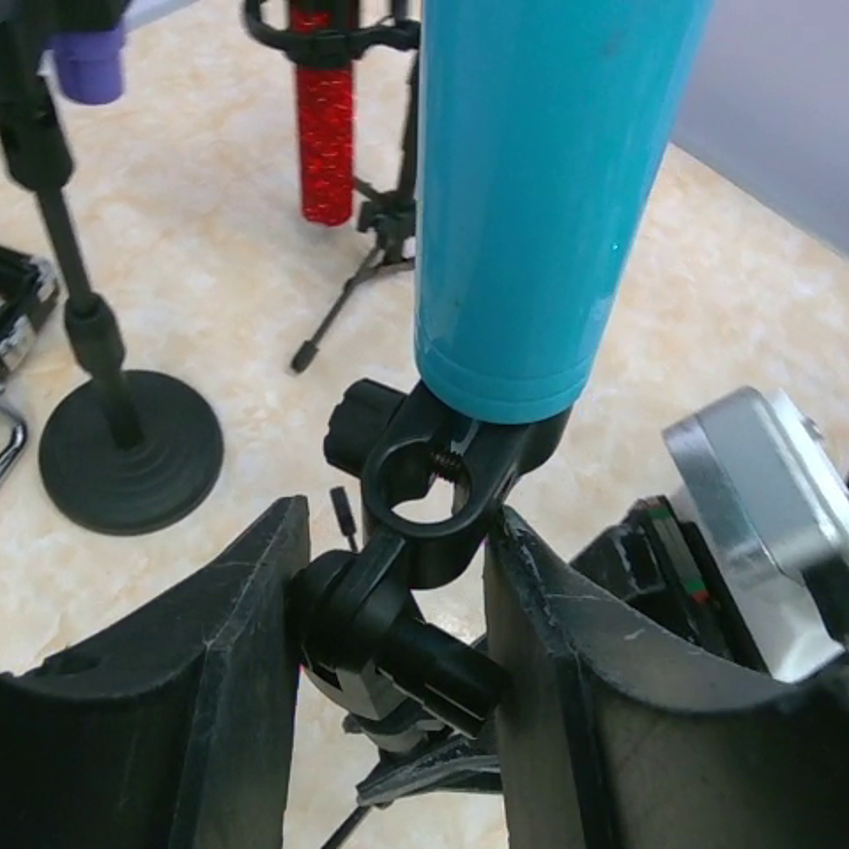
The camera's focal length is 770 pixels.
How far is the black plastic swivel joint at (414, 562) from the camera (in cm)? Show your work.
Actual size: about 5.1 cm
Opposite edges: (379, 714), (450, 409)
Size in pixels = sqrt((450 - 379)^2 + (714 - 409)^2) = 313 px
Distance = focal length * actual size / size in pixels = 770 * 5.1 / 313 = 12.5 cm
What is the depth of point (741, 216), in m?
0.659
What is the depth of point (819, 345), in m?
0.596
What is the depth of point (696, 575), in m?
0.213
